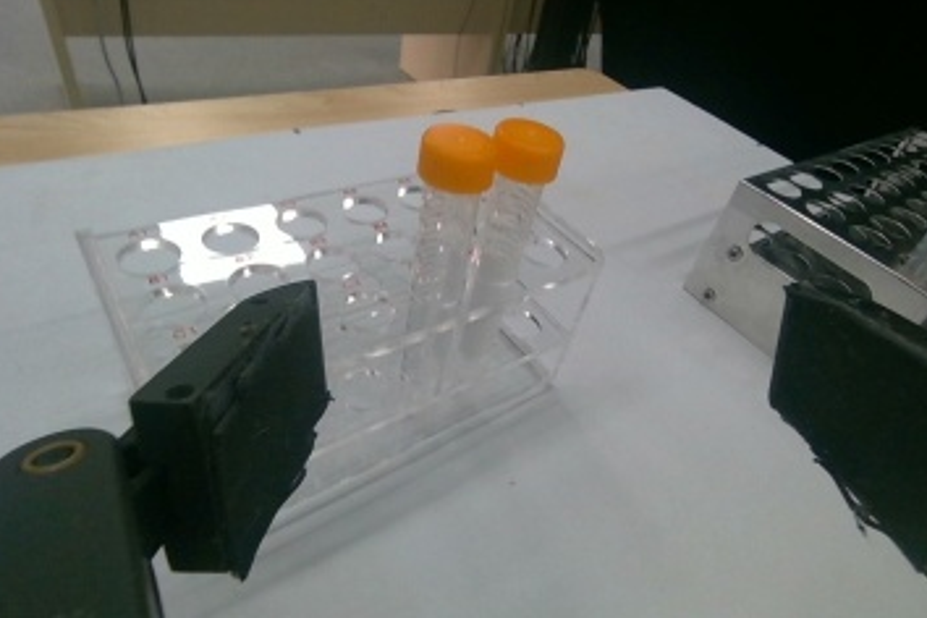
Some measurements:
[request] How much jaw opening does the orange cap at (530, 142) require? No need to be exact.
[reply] Around 2 cm across.
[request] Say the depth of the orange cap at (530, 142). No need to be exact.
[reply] Around 16 cm.
